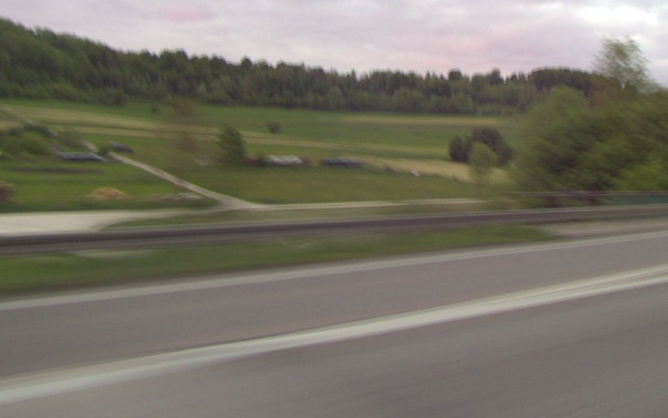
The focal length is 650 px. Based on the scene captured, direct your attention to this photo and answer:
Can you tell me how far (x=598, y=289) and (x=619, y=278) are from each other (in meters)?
1.19

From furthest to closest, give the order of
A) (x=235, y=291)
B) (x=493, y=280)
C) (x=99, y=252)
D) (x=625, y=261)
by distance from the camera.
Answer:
1. (x=625, y=261)
2. (x=99, y=252)
3. (x=493, y=280)
4. (x=235, y=291)

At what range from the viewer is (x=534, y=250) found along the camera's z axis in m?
14.1

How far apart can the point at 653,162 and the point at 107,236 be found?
138 ft

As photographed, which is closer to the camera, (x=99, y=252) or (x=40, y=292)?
(x=40, y=292)

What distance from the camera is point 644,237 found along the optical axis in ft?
56.6

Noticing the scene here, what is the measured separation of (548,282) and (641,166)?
35.8 metres

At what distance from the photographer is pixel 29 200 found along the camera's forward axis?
7394 centimetres

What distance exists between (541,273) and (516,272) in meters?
0.42

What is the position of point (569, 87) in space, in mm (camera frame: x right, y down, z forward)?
(23314, -11496, 61632)

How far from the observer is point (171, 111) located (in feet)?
252

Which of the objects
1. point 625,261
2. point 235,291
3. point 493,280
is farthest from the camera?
point 625,261

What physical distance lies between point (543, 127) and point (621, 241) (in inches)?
1428

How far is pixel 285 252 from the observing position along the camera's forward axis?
40.5ft

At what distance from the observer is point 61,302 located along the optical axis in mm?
8394

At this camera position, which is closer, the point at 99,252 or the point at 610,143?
the point at 99,252

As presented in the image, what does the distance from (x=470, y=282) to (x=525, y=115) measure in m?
55.6

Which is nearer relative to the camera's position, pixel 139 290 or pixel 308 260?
pixel 139 290

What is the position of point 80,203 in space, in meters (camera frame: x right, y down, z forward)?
(-27.57, -0.71, 75.06)

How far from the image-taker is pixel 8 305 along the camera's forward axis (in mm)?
8258

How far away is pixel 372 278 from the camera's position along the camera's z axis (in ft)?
33.2

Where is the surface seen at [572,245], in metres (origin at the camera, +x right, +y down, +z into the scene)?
(5.79, 0.86, 15.24)

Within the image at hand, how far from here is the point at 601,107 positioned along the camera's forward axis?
2044 inches
